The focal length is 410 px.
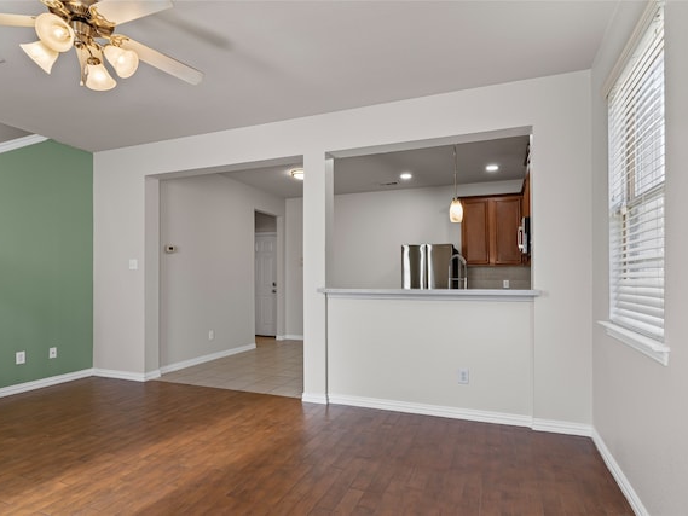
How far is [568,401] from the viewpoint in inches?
114

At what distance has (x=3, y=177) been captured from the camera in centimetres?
406

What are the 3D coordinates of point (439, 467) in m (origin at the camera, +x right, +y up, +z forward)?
(0.57, -1.24, 2.43)

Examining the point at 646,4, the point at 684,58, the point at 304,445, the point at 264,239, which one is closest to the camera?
the point at 684,58

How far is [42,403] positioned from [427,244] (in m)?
4.96

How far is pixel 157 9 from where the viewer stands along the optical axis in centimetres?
182

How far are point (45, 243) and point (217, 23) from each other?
3399 mm

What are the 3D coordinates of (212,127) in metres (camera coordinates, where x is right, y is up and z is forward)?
(-1.28, 1.27, 4.03)

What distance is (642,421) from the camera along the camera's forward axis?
6.01 ft

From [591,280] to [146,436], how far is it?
3.31m

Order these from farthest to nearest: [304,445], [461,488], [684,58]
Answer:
[304,445], [461,488], [684,58]

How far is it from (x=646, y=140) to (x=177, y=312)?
4.95 meters

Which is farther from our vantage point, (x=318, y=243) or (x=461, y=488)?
(x=318, y=243)

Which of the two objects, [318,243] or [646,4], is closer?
[646,4]

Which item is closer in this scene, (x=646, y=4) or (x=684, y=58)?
(x=684, y=58)

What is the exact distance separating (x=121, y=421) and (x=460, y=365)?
271 centimetres

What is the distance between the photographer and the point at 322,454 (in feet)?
8.57

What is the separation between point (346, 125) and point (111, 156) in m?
2.91

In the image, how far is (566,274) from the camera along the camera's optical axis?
114 inches

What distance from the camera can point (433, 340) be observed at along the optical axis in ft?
11.0

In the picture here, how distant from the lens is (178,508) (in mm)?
2032

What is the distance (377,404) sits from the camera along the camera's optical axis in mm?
3519

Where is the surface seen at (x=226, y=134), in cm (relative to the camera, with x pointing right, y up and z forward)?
(-116, 122, 411)
